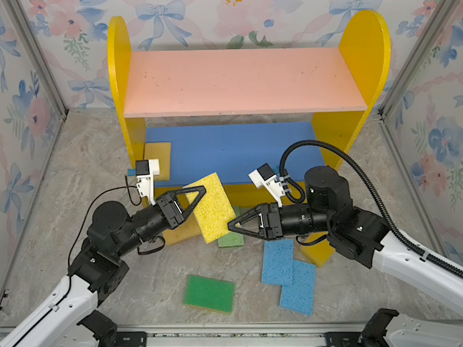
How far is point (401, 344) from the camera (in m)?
0.611
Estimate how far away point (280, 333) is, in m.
0.787
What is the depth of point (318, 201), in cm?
58.1
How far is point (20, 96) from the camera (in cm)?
100.5
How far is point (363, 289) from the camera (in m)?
0.844
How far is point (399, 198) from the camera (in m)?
1.013
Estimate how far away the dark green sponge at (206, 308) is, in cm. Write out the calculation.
Endpoints: (183, 303), (230, 314)
Actual span ~ 11.3 cm
Span in pixels = sqrt((230 - 183)**2 + (314 - 303)**2) = 48 px
Focal length ~ 340 px
Depth = focal length * actual span / span in pixels = 340 * 11.3 / 48 = 80.0 cm
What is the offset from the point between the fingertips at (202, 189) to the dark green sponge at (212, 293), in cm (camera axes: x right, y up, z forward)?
2.2, -27.2, 13.4
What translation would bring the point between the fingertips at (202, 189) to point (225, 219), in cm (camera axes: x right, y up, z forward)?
4.6, -5.7, -2.0
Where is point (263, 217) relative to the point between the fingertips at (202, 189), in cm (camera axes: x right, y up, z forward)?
11.1, -4.2, -6.9
